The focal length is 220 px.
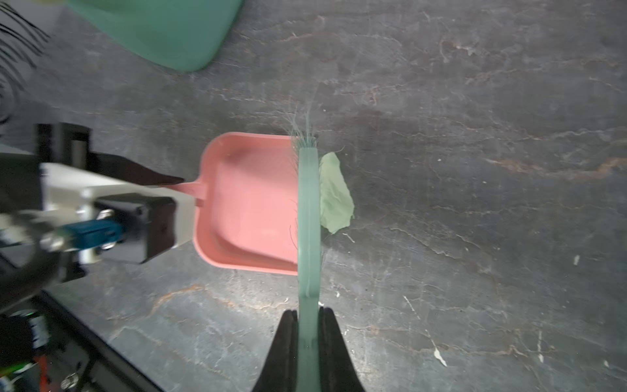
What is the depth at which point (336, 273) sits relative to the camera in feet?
0.784

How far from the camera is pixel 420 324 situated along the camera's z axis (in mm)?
218

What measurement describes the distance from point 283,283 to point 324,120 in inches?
7.23

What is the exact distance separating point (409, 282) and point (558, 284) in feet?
0.423

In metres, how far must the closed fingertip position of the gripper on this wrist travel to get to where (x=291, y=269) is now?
0.146

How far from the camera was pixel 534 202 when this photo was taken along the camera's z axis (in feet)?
0.696

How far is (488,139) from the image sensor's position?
22.6cm

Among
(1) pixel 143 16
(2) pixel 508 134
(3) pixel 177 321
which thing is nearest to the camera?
(1) pixel 143 16

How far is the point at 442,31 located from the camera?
24.8 cm

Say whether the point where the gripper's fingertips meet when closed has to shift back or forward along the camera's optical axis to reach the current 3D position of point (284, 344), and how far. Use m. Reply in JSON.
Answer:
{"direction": "back", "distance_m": 0.023}

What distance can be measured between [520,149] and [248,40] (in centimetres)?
33.8

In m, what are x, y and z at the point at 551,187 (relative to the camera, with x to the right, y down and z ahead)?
(0.237, -0.007, 0.211)

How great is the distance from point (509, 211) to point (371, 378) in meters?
0.208

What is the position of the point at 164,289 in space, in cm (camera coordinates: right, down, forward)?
(-17.9, 11.1, 27.6)

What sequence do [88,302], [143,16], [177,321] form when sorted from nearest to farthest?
1. [143,16]
2. [177,321]
3. [88,302]

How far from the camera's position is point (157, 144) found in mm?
304

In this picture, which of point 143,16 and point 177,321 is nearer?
point 143,16

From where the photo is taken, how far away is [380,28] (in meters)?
0.262

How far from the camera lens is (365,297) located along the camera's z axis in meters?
0.231

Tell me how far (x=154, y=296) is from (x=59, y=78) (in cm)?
37.2

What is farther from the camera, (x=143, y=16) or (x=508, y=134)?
(x=508, y=134)

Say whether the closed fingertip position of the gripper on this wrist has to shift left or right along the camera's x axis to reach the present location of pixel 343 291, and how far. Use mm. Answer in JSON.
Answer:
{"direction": "right", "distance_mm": 41}

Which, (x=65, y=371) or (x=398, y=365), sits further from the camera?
(x=65, y=371)

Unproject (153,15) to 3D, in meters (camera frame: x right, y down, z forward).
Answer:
(-0.140, -0.156, 0.202)

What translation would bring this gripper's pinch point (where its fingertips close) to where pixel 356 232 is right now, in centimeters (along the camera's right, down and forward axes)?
(5.6, -1.3, 14.6)

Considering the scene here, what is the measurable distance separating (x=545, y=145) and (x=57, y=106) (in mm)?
653

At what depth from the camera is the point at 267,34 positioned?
290mm
